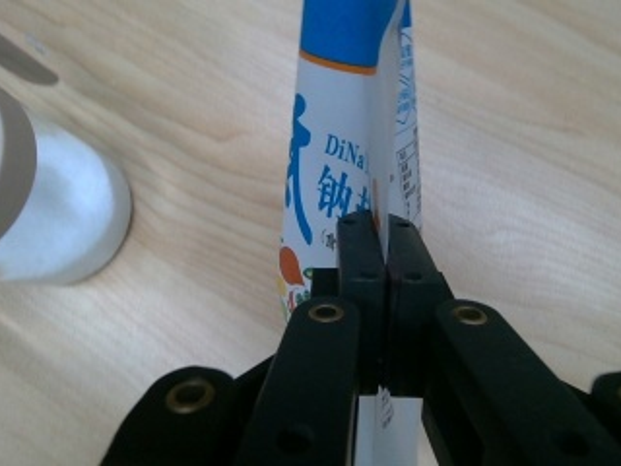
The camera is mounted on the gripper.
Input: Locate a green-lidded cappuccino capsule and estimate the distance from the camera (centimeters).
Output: Can't see any green-lidded cappuccino capsule
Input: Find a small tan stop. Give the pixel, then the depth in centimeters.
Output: No small tan stop in this image
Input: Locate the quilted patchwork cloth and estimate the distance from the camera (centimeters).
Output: Can't see any quilted patchwork cloth
